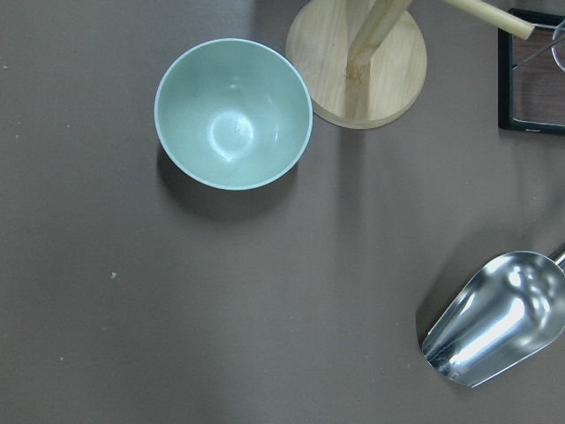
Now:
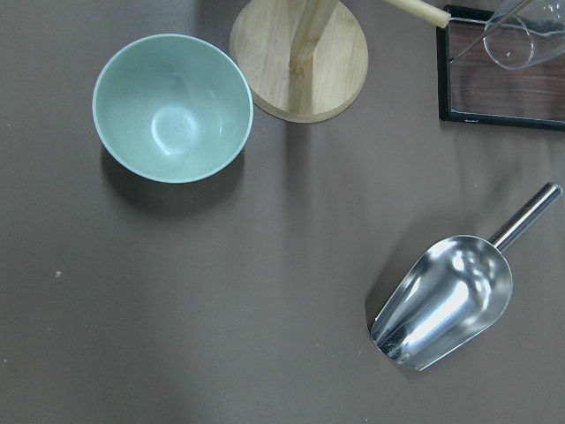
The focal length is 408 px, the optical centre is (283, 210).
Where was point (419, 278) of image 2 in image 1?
[474, 293]
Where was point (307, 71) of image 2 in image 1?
[364, 77]
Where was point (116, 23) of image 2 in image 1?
[173, 25]
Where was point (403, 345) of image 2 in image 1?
[454, 361]
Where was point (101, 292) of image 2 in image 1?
[155, 295]
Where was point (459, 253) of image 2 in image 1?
[516, 268]
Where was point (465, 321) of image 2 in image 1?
[521, 340]
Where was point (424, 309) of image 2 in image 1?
[478, 325]
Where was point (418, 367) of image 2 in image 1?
[469, 384]
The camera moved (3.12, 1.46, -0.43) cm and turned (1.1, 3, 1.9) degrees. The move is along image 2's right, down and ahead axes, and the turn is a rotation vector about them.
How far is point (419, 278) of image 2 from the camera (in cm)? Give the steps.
Match in image 1: (474, 293)
Lens distortion: small
With the camera's turn undone = (474, 293) rotated by (-1.1, -3, -1.9) degrees = (452, 293)
Disparity in x = 452 - 419 = 33 px
Pixels from centre = 452 - 283 = 169 px
Depth = (focal length × move right - pixels from centre × move ahead) / disparity = (408 × 3.12 - 169 × (-0.43)) / 33 = (1272.96 - (-72.67)) / 33 = 1345.63 / 33 = 40.8 cm
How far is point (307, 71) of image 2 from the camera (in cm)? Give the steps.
Match in image 1: (364, 77)
Lens distortion: small
With the camera's turn undone = (364, 77) rotated by (-1.1, -3, -1.9) degrees = (337, 85)
Disparity in x = 337 - 307 = 30 px
Pixels from centre = 337 - 283 = 54 px
Depth = (focal length × move right - pixels from centre × move ahead) / disparity = (408 × 3.12 - 54 × (-0.43)) / 30 = (1272.96 - (-23.22)) / 30 = 1296.18 / 30 = 43.2 cm
